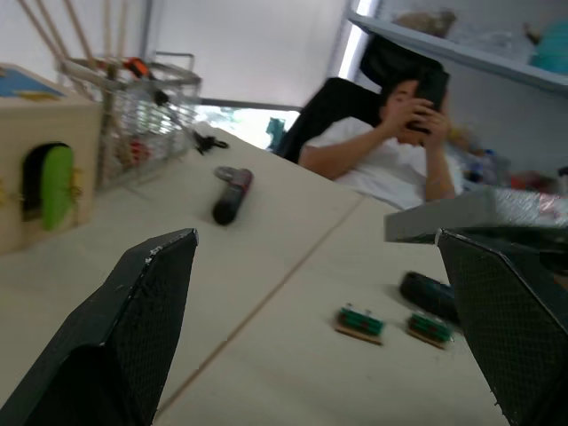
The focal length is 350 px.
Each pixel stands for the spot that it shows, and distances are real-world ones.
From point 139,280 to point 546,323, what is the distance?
7.4 centimetres

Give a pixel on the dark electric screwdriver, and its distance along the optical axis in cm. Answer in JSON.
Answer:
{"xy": [426, 294], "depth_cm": 41.4}

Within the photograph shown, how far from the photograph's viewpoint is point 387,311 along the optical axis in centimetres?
39.1

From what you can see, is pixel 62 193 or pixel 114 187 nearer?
pixel 62 193

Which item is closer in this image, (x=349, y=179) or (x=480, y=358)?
(x=480, y=358)

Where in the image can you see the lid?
(469, 214)

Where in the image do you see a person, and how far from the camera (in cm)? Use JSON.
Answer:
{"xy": [390, 134], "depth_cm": 89.1}

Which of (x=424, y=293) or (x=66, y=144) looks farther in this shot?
(x=424, y=293)

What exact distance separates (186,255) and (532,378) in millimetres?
78

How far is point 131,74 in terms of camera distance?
456 millimetres

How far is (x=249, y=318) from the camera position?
323 millimetres

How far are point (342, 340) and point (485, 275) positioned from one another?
276 mm

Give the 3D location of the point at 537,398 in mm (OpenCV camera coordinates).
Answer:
(45, 34, 62)

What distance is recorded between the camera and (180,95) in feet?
1.625

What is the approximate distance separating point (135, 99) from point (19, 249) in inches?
8.15

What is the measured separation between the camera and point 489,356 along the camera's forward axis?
7.6 centimetres

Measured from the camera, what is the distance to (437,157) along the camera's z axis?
3.177 ft

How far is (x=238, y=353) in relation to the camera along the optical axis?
284 millimetres

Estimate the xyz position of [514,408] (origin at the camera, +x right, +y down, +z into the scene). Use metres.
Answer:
(0.045, 0.039, 0.067)

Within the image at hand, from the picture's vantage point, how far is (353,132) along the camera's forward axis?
42.60 inches
